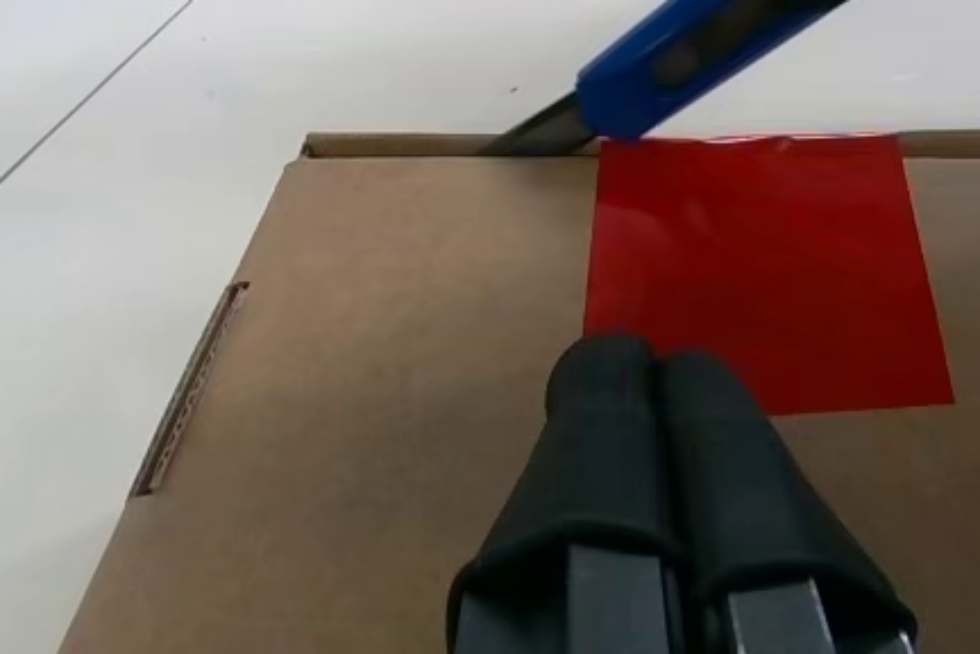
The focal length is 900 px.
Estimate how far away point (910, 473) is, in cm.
10.3
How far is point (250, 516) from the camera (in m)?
0.11
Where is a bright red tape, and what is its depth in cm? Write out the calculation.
Pixel: (767, 255)
Edge pixels: (589, 280), (927, 272)
Apparent span = √((927 − 589)² + (280 − 272)²) = 338 px
Actual span ≈ 4.6 cm
Depth = focal length × actual span ÷ apparent span = 900 × 4.6 ÷ 338 = 12.2 cm
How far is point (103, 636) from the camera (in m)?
0.10
